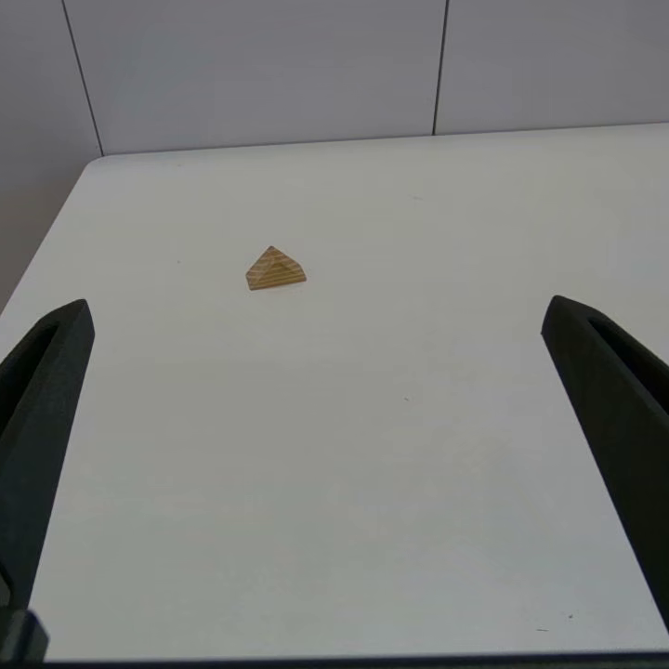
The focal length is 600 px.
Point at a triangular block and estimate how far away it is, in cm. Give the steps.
Position in the image: (276, 270)
Endpoints: (248, 270), (296, 262)
Apparent span = sqrt((296 - 248)^2 + (270 - 262)^2) = 49 px
True span ≈ 4.1 cm
Depth = focal length * true span / apparent span = 600 * 4.1 / 49 = 50.2 cm
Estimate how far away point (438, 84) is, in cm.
67.5
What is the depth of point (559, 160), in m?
0.648
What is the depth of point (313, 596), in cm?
30.1
